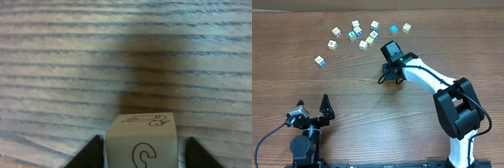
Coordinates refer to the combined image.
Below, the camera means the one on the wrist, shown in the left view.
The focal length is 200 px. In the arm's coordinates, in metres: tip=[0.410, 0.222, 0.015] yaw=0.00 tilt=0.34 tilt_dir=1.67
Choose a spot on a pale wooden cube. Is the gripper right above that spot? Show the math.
Pale wooden cube: pixel (141, 160)
Spot straight below the gripper: (149, 146)
Error right in the image: about -0.002 m
Error up in the image: about 0.002 m
Image right, in the arm's axes = (cos(yaw), sin(yaw)) = (cos(0.00), sin(0.00)) = (1.000, 0.000)
Image up, in the arm's axes = (-sin(yaw), cos(yaw)) = (0.000, 1.000)
Move = error right * image right + error up * image up = -0.002 * (1.000, 0.000) + 0.002 * (0.000, 1.000) = (-0.002, 0.002) m
Target = tip + move = (0.410, 0.222) + (-0.002, 0.002) = (0.408, 0.224) m
Length of the move = sqrt((-0.002)^2 + 0.002^2) = 0.003 m
Lined up (within 0.02 m)? 0.003 < 0.02, so yes
